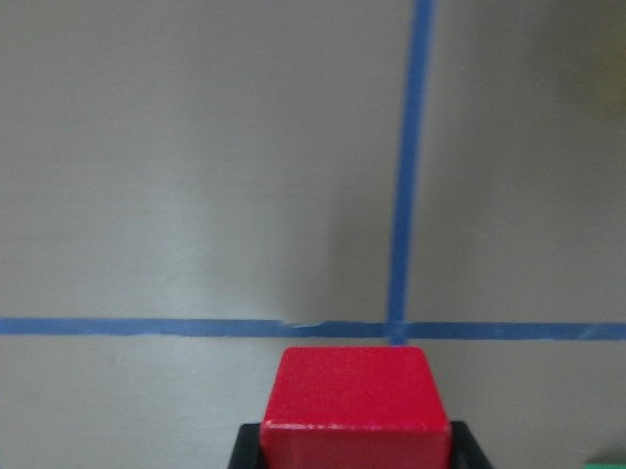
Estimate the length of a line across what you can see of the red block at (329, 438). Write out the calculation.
Actual size ≈ 4.9 cm
Endpoints: (261, 438), (449, 438)
Size in pixels = 449 - 261 = 188 px
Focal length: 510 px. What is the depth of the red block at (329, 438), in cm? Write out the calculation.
Distance from the camera = focal length × actual size / size in pixels = 510 × 4.9 / 188 = 13.3 cm
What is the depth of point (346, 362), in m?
0.165
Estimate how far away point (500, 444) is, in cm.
29.6
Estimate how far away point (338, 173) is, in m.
0.265
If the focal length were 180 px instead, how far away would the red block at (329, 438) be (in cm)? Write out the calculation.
Distance from the camera = focal length × actual size / size in pixels = 180 × 4.9 / 188 = 4.7 cm
